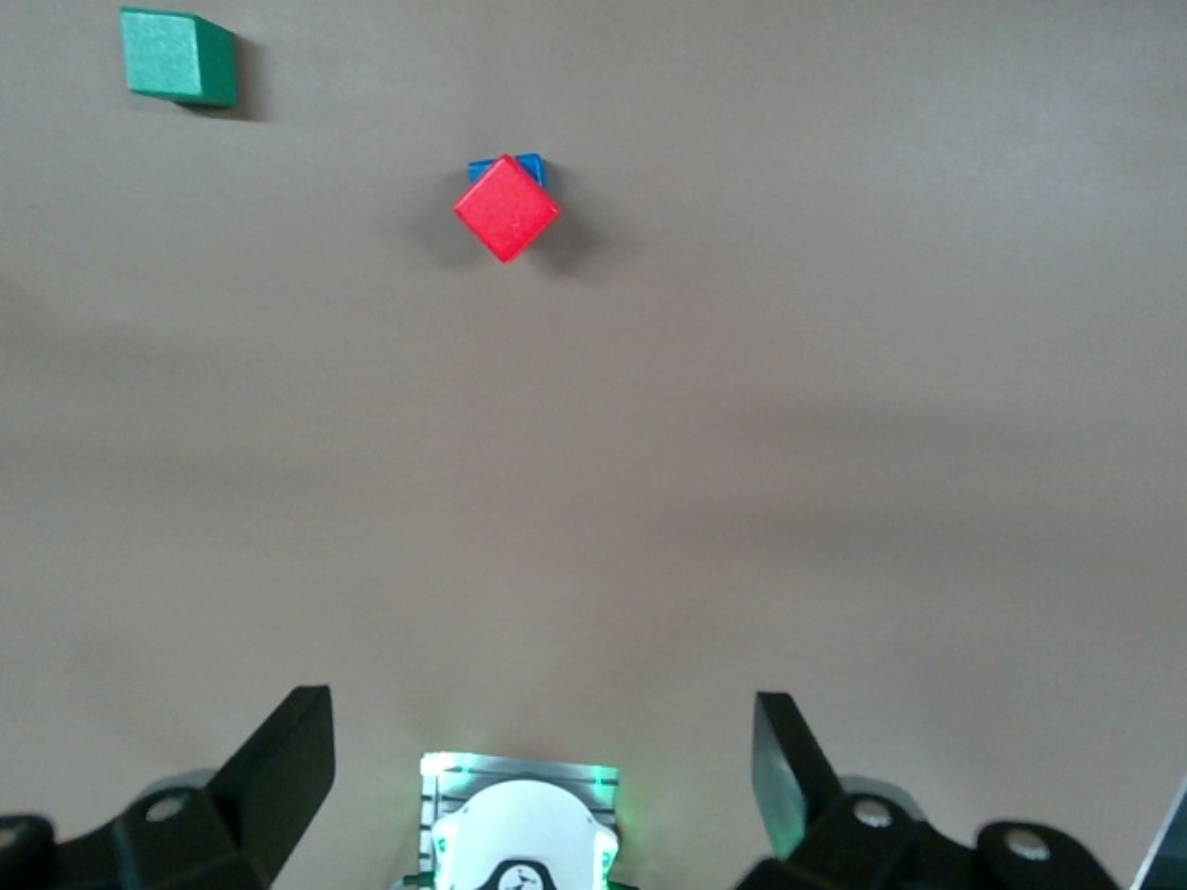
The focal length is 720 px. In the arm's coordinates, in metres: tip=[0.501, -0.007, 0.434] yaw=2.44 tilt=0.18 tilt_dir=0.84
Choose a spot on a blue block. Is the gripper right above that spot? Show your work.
Blue block: pixel (529, 164)
Where the gripper would land: (580, 363)
Offset right in the image ≈ -0.031 m
Offset up in the image ≈ 0.147 m
Image right, in the arm's axes = (cos(yaw), sin(yaw)) = (cos(2.44), sin(2.44)) = (-0.764, 0.645)
Image up, in the arm's axes = (-sin(yaw), cos(yaw)) = (-0.645, -0.764)
Move = offset right × image right + offset up × image up = -0.031 × (-0.764, 0.645) + 0.147 × (-0.645, -0.764) = (-0.071, -0.132) m
Goal = tip + move = (0.501, -0.007) + (-0.071, -0.132) = (0.430, -0.139) m
Distance to move = √((-0.071)² + (-0.132)²) = 0.150 m
Lined up (within 0.02 m)? 0.150 ≥ 0.02, so no
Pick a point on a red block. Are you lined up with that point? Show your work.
Red block: pixel (505, 210)
Where the gripper would land: (580, 363)
Offset right in the image ≈ -0.044 m
Offset up in the image ≈ 0.116 m
Image right, in the arm's axes = (cos(yaw), sin(yaw)) = (cos(2.44), sin(2.44)) = (-0.764, 0.645)
Image up, in the arm's axes = (-sin(yaw), cos(yaw)) = (-0.645, -0.764)
Move = offset right × image right + offset up × image up = -0.044 × (-0.764, 0.645) + 0.116 × (-0.645, -0.764) = (-0.041, -0.117) m
Goal = tip + move = (0.501, -0.007) + (-0.041, -0.117) = (0.460, -0.124) m
Distance to move = √((-0.041)² + (-0.117)²) = 0.124 m
Lined up (within 0.02 m)? 0.124 ≥ 0.02, so no
